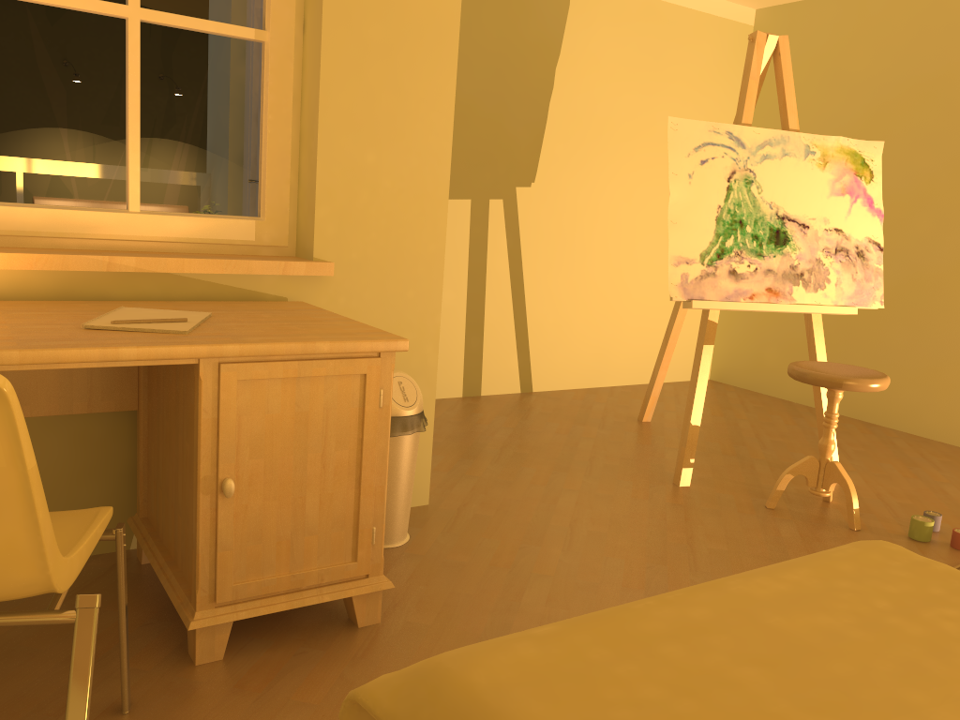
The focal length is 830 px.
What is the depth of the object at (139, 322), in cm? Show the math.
Edge pixels: (83, 327), (209, 313)
Physical span ≈ 29.1 cm
Span in the image = √((209 - 83)² + (327 - 313)²) = 127 px
Distance from the camera = focal length · physical span / span in the image = 830 · 29.1 / 127 = 190.2 cm
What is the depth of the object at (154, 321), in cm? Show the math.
Edge pixels: (110, 322), (187, 319)
Physical span ≈ 17.0 cm
Span in the image = √((187 - 110)² + (322 - 319)²) = 77 px
Distance from the camera = focal length · physical span / span in the image = 830 · 17.0 / 77 = 183.2 cm
